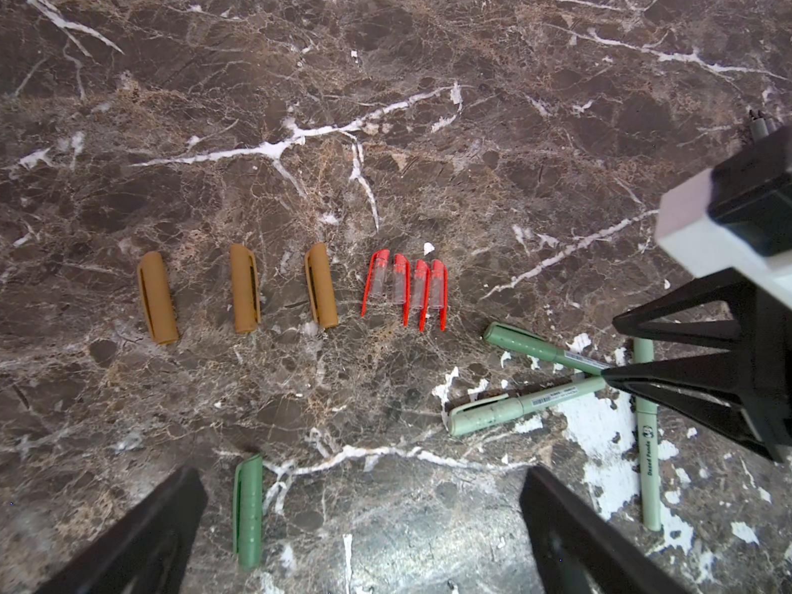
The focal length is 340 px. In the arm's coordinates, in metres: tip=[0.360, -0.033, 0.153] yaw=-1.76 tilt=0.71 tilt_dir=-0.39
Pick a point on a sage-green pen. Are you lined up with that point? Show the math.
Sage-green pen: pixel (650, 520)
Where the gripper would land if lowered vertically: (319, 420)
Offset right in the image ≈ 0.256 m
Offset up in the image ≈ -0.074 m
Image right, in the arm's axes = (cos(yaw), sin(yaw)) = (cos(-1.76), sin(-1.76)) = (-0.188, -0.982)
Image up, in the arm's axes = (-sin(yaw), cos(yaw)) = (0.982, -0.188)
Move = offset right × image right + offset up × image up = 0.256 × (-0.188, -0.982) + (-0.074) × (0.982, -0.188) = (-0.121, -0.237) m
New position = tip + move = (0.360, -0.033) + (-0.121, -0.237) = (0.239, -0.270) m
Length of the move = √((-0.121)² + (-0.237)²) = 0.266 m
Lined up (within 0.02 m)? 0.266 ≥ 0.02, so no
